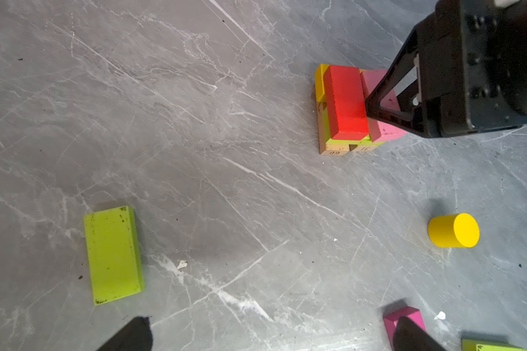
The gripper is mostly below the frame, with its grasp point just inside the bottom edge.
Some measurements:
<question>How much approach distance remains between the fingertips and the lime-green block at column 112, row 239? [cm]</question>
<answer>8.8</answer>
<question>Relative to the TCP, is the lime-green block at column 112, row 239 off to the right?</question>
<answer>No.</answer>
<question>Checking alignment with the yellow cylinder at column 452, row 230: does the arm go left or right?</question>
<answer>right</answer>
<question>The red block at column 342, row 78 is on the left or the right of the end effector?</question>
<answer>right</answer>
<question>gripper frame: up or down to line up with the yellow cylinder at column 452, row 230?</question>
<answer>down</answer>
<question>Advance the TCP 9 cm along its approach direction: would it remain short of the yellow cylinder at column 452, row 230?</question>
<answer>Yes.</answer>
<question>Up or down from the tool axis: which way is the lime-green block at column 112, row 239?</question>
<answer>down</answer>
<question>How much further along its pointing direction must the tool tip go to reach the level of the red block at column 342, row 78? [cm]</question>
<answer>17.7</answer>
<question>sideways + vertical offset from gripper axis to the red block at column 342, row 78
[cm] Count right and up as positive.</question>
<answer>[6.5, 6.8]</answer>
